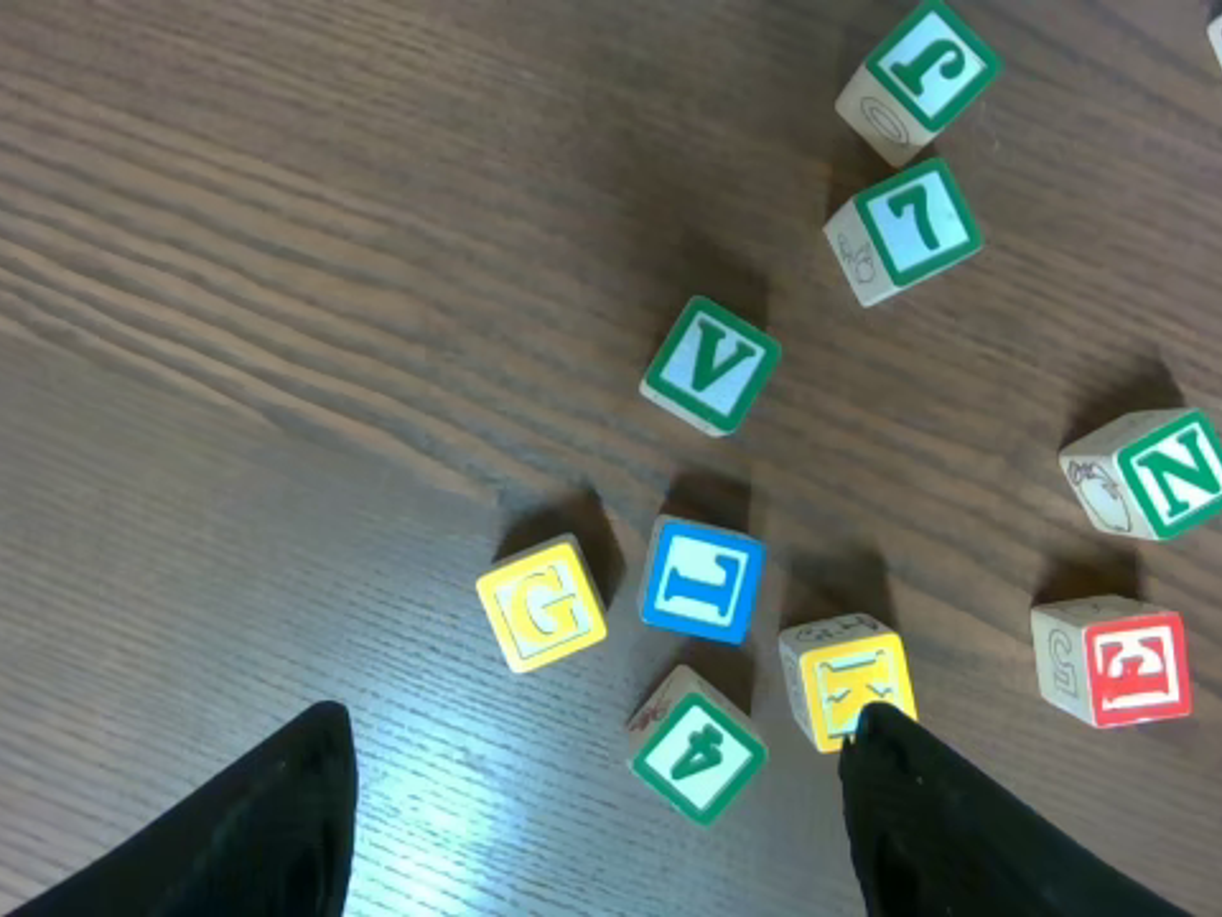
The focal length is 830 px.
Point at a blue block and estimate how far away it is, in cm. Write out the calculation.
Location: (701, 576)
Edges: (646, 571), (759, 590)
Size in the image = √((759 − 646)² + (590 − 571)²) = 115 px
Real size ≈ 3.3 cm
Depth = focal length × real size / size in the image = 830 × 3.3 / 115 = 23.8 cm
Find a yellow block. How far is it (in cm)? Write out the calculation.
Location: (851, 678)
Edges: (791, 696), (906, 664)
Size in the image = √((906 − 791)² + (696 − 664)²) = 119 px
Real size ≈ 3.4 cm
Depth = focal length × real size / size in the image = 830 × 3.4 / 119 = 23.7 cm
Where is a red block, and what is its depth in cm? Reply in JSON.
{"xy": [1111, 661], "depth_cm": 23.7}
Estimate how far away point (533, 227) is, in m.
0.267
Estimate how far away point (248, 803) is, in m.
0.069
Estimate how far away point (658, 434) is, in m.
0.267
